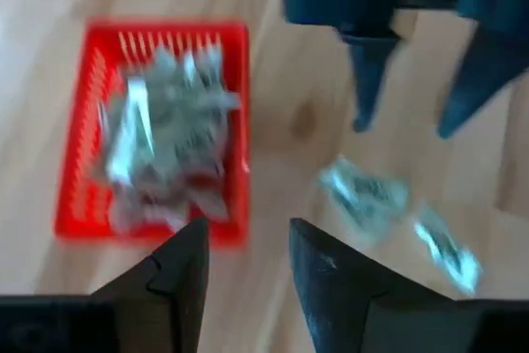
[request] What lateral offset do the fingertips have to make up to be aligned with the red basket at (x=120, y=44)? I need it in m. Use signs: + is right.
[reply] -0.088
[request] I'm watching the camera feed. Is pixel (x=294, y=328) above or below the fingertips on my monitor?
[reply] below
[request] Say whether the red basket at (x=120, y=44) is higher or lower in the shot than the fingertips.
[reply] higher
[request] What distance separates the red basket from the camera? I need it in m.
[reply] 0.233
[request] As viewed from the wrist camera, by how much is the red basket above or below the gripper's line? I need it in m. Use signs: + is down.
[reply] -0.069
